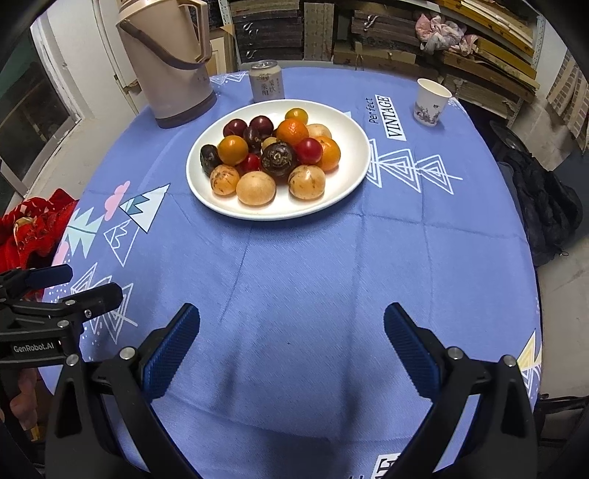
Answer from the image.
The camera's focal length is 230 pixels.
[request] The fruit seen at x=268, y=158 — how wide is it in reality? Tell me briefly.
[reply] About 1.5 in, judging by the image.
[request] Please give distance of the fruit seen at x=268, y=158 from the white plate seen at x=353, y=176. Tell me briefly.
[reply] 4.1 in
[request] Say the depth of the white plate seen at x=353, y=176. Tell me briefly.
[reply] 10.3 in or so.
